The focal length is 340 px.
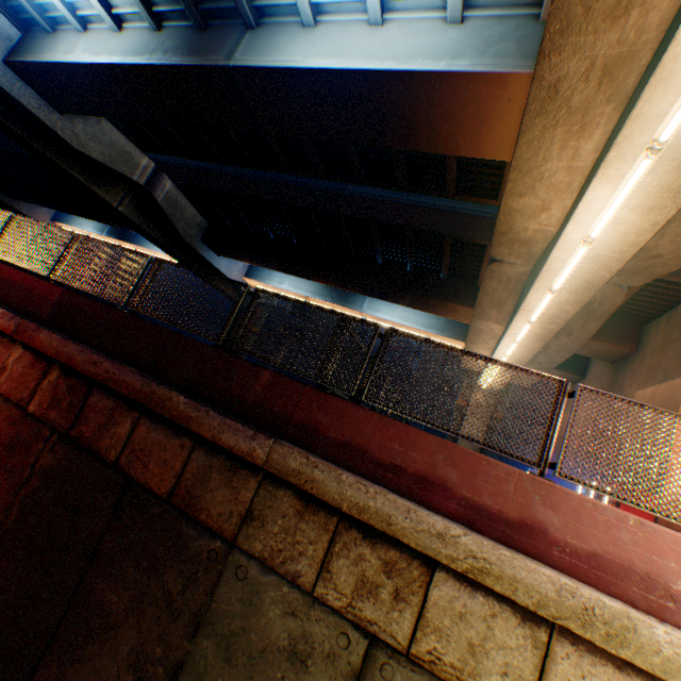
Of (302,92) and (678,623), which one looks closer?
(678,623)

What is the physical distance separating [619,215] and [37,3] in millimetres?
18185

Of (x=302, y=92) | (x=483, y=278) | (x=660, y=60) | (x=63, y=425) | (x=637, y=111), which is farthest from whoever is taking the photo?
(x=483, y=278)

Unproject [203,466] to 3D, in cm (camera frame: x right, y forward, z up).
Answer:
(-200, 497, -184)

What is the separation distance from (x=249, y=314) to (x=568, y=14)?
6358 millimetres

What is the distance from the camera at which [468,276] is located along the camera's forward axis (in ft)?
55.5

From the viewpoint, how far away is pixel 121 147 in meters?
16.6

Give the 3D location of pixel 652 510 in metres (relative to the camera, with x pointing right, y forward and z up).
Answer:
(3.43, 3.74, -1.87)

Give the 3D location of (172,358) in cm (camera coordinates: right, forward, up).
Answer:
(-293, 596, -31)

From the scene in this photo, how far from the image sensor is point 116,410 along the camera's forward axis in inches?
224

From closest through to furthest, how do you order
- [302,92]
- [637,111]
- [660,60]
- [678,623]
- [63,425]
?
[678,623] < [660,60] < [637,111] < [63,425] < [302,92]

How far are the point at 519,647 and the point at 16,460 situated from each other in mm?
7994

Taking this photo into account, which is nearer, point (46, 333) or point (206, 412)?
point (206, 412)

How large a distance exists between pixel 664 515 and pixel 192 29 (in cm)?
1451

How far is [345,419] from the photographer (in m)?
4.85

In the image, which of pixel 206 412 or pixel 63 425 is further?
pixel 63 425

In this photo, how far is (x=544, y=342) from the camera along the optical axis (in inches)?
520

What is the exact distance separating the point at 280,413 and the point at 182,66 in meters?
10.1

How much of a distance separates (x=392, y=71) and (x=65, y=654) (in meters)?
11.4

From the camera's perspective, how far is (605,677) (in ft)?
10.7

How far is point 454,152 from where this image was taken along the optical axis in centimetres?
846

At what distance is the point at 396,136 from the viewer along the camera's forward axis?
8.70m

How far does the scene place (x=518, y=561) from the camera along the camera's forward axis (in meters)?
3.55
